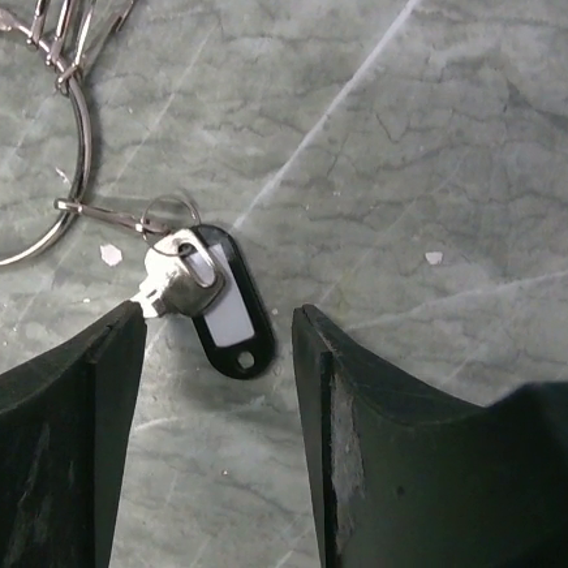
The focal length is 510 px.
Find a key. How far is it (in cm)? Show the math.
Location: (173, 288)
Edge pixels: (149, 250), (201, 312)
Size in the image = sqrt((201 - 149)**2 + (312 - 250)**2) = 81 px
Real size ~ 2.5 cm
Depth = focal length * real size / size in the image = 510 * 2.5 / 81 = 15.7 cm
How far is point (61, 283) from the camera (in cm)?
16.9
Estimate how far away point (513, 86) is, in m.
0.14
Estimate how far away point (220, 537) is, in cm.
16.6
